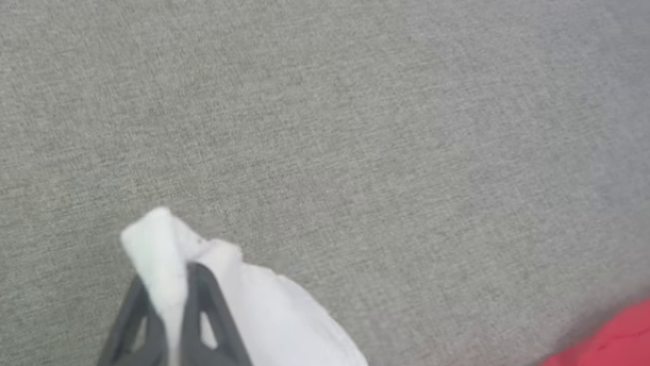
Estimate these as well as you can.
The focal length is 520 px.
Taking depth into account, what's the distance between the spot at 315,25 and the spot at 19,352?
18.7 centimeters
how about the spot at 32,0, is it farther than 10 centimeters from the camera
Yes
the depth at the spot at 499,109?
27.4 centimeters
